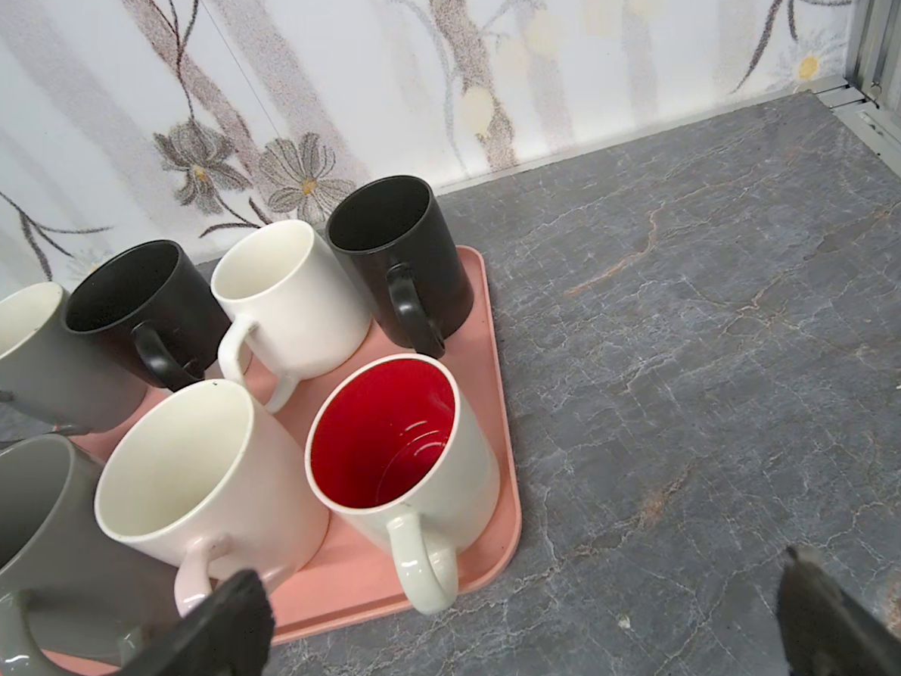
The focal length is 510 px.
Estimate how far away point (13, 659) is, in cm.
21.4
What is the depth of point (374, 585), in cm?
29.6
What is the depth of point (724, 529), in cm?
27.0
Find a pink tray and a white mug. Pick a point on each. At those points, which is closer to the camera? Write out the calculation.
Pink tray: at (343, 590), depth ≈ 29.8 cm
White mug: at (287, 297), depth ≈ 35.7 cm
Depths: 29.8 < 35.7
Closer: pink tray
